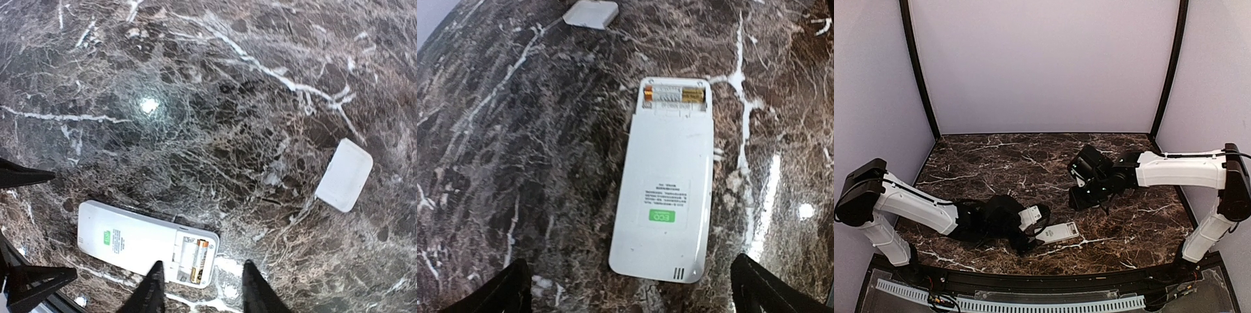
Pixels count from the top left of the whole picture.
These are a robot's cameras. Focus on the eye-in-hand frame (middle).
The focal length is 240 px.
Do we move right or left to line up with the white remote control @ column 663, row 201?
It's right for the white remote control @ column 663, row 201.
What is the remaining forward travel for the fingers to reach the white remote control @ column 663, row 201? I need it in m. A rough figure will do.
0.05 meters or so.
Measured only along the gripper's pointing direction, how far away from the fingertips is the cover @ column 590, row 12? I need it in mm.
About 209 millimeters along the axis.
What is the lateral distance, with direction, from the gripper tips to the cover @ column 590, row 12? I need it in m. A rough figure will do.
Approximately 0.04 meters left.
